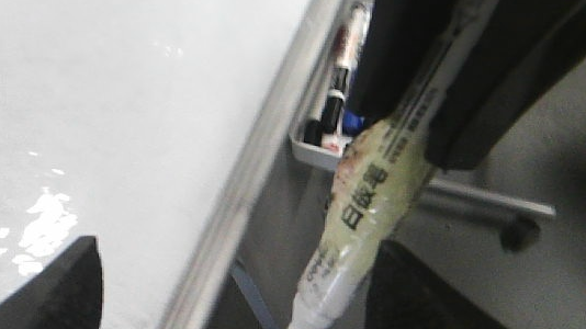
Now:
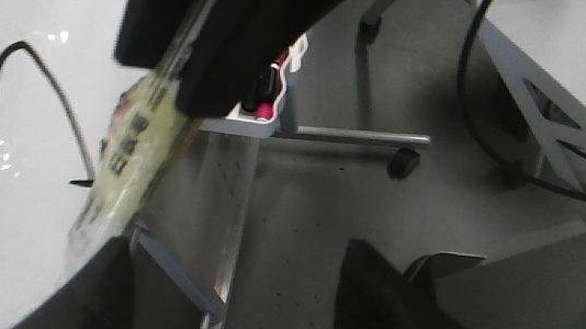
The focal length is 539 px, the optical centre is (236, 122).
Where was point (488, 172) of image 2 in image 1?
out of view
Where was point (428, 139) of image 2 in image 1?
[551, 211]
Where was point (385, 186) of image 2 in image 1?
[496, 256]
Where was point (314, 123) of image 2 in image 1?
hidden
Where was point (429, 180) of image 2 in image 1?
[549, 257]
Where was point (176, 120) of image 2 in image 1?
moved
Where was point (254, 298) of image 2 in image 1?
out of view
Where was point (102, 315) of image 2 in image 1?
on the gripper
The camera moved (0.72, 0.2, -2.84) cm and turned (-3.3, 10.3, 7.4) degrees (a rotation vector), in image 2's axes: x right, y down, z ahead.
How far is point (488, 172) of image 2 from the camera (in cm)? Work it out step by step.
Same point in image 1: out of view, so can't triangulate
Depth ~ 111.1 cm
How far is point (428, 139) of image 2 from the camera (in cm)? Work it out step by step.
Same point in image 1: (551, 211)
Lens distortion: small
Corrected for the turn = (551, 211) rotated by (3.3, -10.3, -7.4) degrees = (437, 142)
Shift in x = 437 - 428 = 9 px, too small to triangulate
Depth ~ 114.4 cm
